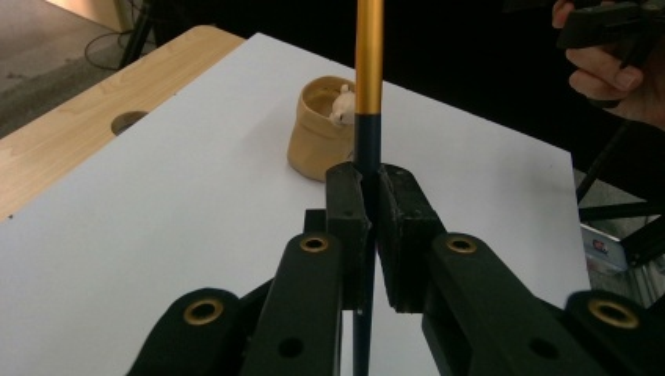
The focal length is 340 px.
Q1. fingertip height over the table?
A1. To bring its tips level with the table, the hand must descend 185 millimeters.

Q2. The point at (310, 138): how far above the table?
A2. Relative to the table, the height of the point at (310, 138) is 53 millimeters.

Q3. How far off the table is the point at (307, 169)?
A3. The point at (307, 169) is 15 millimeters above the table.

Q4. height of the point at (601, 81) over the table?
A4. Relative to the table, the height of the point at (601, 81) is 151 millimeters.

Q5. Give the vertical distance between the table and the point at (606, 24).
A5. Measured up from the table, the point at (606, 24) is at 204 millimeters.

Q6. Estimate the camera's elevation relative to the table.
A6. The camera is 269 millimeters above the table.

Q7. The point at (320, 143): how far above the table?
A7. The point at (320, 143) is 52 millimeters above the table.

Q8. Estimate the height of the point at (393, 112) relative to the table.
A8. Relative to the table, the height of the point at (393, 112) is 0 millimeters.

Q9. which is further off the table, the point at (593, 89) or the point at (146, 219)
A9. The one that's higher is the point at (593, 89).

